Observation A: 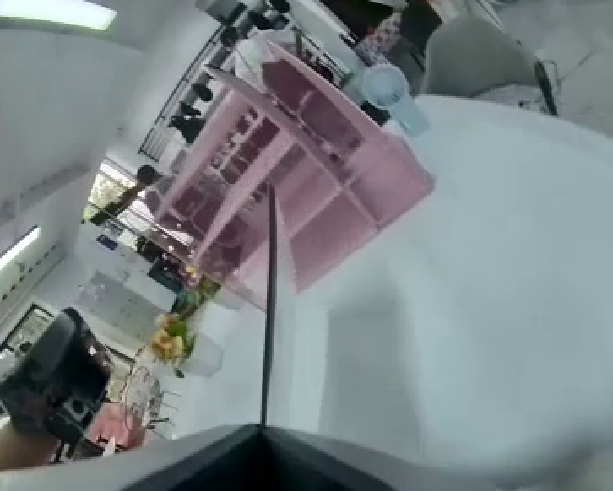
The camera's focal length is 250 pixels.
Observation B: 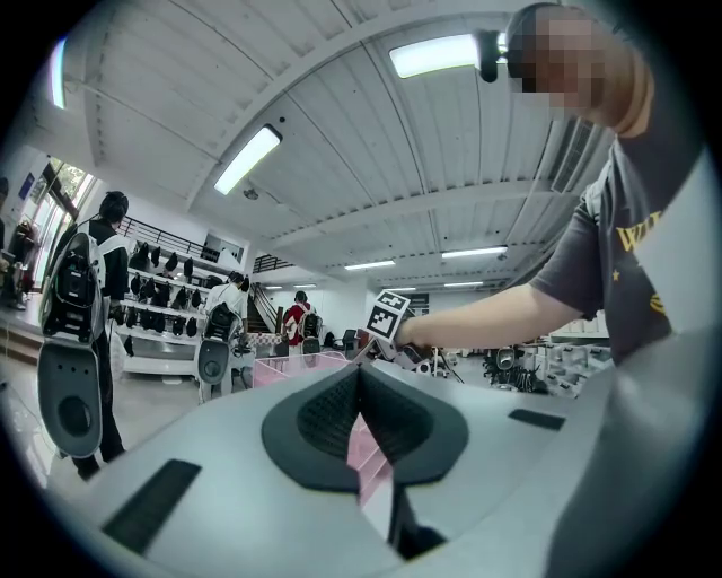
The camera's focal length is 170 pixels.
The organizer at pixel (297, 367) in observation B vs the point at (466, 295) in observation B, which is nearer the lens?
The organizer at pixel (297, 367) in observation B.
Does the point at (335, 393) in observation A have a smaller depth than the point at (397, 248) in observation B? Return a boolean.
True
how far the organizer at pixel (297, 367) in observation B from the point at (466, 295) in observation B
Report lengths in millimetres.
Around 5827 millimetres.
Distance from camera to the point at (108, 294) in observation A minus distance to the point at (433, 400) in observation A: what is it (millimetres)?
Around 3555 millimetres.
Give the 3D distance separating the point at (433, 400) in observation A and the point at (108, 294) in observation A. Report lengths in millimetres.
Around 5122 millimetres.
